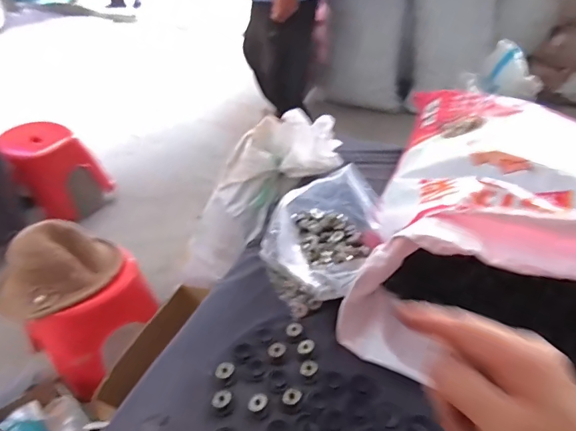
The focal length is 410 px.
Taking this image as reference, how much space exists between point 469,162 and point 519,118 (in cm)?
29.8

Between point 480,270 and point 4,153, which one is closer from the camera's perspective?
point 480,270

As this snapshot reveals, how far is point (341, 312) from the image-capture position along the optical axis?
0.577 metres

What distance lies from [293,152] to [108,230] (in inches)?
56.75

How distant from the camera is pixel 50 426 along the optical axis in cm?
91.8

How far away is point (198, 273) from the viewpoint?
3.577 feet

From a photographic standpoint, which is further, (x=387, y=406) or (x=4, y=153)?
(x=4, y=153)

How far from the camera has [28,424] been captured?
89.4 cm

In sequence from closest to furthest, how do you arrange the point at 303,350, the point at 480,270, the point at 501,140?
the point at 303,350 < the point at 480,270 < the point at 501,140

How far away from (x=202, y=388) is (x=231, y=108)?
1.775m

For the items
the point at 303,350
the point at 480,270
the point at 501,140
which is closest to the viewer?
the point at 303,350

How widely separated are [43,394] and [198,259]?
0.459 metres

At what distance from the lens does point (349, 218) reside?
745mm

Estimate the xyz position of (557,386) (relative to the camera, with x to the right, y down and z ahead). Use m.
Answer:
(0.132, 0.084, 0.187)

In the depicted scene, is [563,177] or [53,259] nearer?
[563,177]

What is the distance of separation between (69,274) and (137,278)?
0.145 metres

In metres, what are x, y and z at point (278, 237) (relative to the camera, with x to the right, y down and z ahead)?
(-0.012, 0.032, 0.605)

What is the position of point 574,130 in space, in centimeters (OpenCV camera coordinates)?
(62.5, -18.5, 86.6)

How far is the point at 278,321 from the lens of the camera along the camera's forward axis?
2.100 ft

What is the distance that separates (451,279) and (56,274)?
0.855 metres

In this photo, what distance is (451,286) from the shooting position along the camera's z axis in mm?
660

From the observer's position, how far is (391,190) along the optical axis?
763mm

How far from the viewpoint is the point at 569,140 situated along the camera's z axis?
0.827 meters
